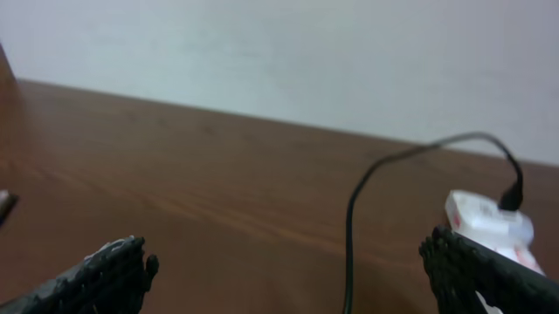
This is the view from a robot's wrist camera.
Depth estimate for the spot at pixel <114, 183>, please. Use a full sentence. From the lens, the spot at pixel <114, 183> is about 417 millimeters away.
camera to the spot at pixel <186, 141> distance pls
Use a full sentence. From the lens, the spot at pixel <186, 141> is about 539 millimeters away.
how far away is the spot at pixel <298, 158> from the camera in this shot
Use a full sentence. The camera is separated from the spot at pixel <298, 158> by 505 millimeters.
